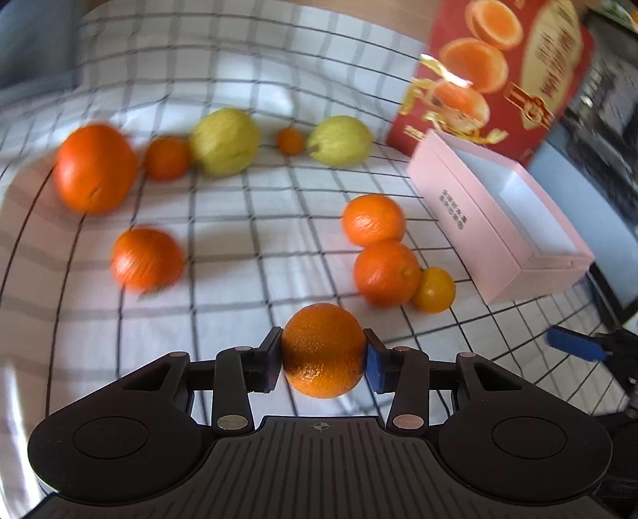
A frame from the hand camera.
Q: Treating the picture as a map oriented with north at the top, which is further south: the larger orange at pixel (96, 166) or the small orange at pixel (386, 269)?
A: The small orange
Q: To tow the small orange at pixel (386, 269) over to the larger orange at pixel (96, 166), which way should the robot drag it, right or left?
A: Left
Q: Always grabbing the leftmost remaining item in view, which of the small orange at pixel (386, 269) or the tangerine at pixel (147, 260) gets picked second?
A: The small orange
